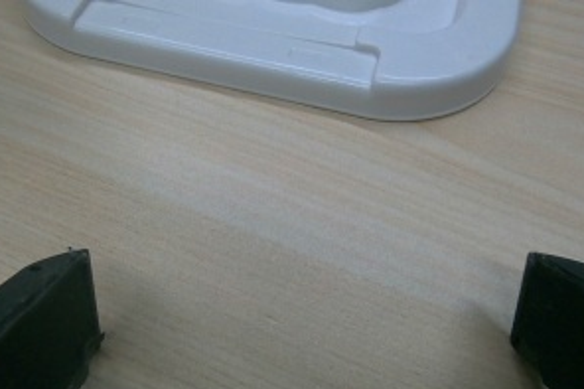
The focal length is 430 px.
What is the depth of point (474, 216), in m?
0.11
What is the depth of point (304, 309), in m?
0.10
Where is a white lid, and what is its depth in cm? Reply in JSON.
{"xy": [389, 60], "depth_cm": 12.0}
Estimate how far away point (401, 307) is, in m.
0.10
